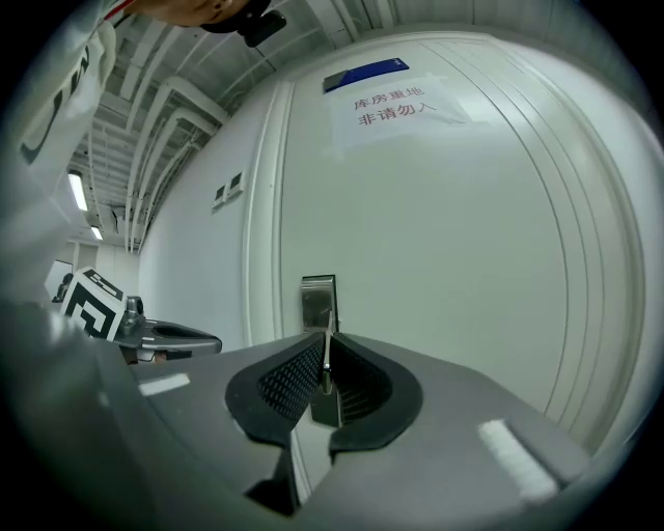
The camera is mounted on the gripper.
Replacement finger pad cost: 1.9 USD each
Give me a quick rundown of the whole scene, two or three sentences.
A grey gripper with black textured fingers is at a shiny metal fitting on a closed white door, which has a blue sign and a paper notice in red Chinese text. To the left is another gripper-like device with a black-and-white square marker, and part of a person in white is visible. White pipes and strip lights run along the ceiling.

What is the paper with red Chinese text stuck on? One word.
Door

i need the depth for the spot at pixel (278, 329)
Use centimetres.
About 31.9 cm.

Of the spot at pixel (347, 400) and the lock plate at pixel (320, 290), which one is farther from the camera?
The lock plate at pixel (320, 290).

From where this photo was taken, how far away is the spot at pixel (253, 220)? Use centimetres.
About 36.7 cm.

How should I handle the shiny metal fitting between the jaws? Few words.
Grip firmly, move it gently, don't force it.

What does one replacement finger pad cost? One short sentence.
One replacement finger pad costs 1.9 USD.

